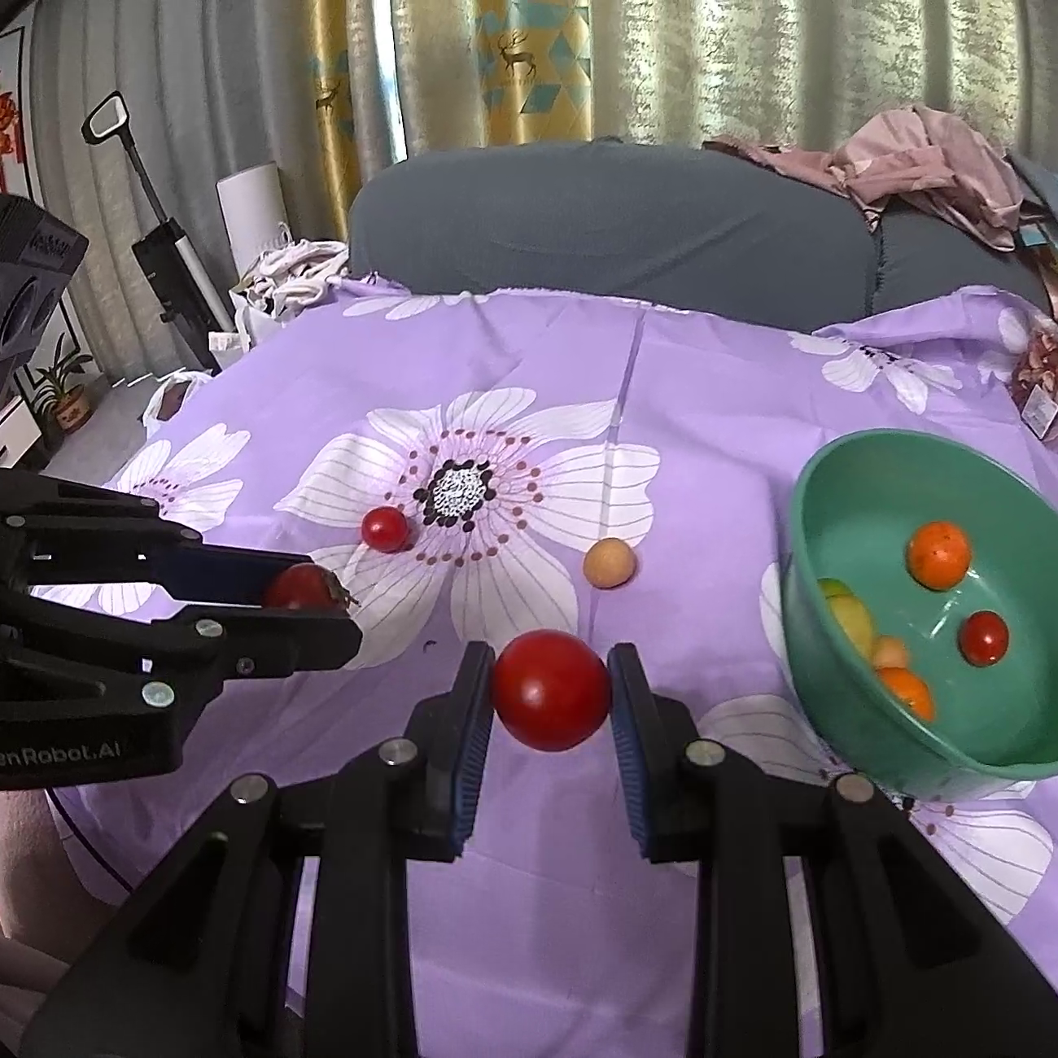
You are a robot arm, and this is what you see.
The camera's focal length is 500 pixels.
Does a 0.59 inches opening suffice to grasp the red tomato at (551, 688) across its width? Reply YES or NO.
NO
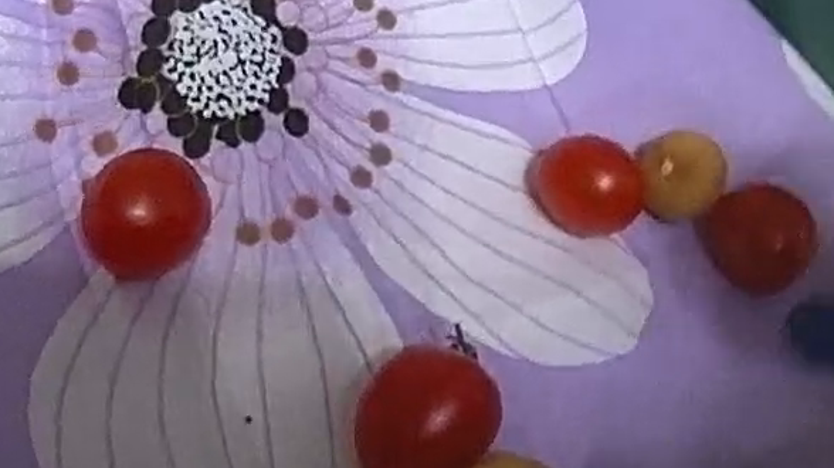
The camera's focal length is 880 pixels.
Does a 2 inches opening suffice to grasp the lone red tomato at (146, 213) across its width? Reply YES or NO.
YES
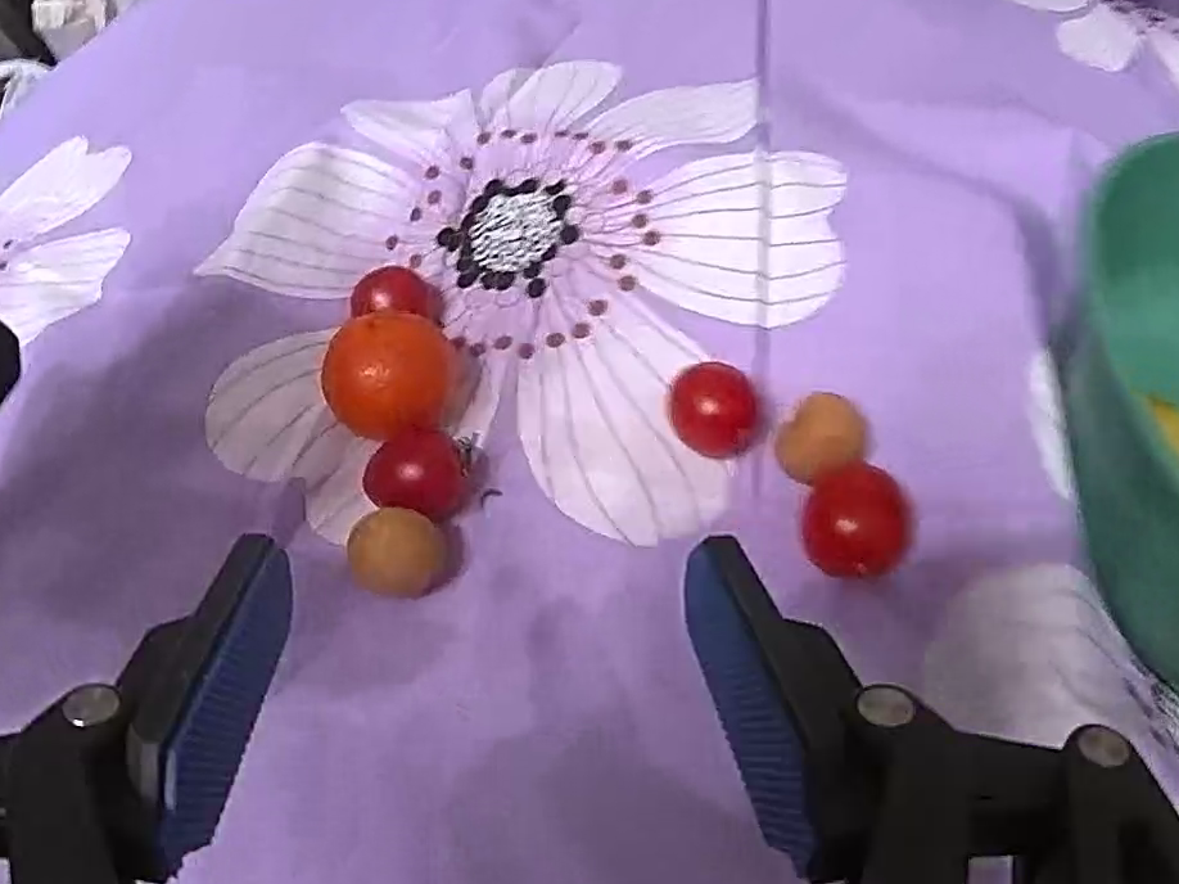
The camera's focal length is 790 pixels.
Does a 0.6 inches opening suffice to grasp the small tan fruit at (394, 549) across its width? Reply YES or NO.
NO
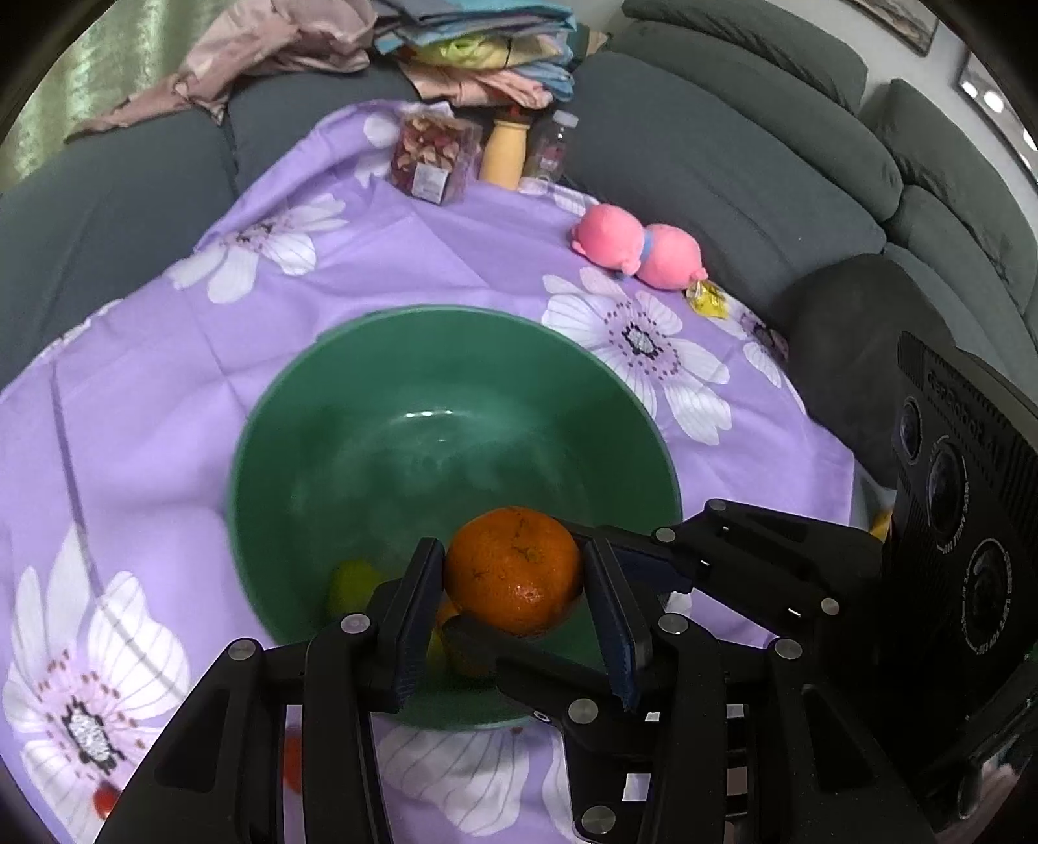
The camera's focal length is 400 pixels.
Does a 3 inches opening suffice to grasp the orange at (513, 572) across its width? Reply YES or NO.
YES
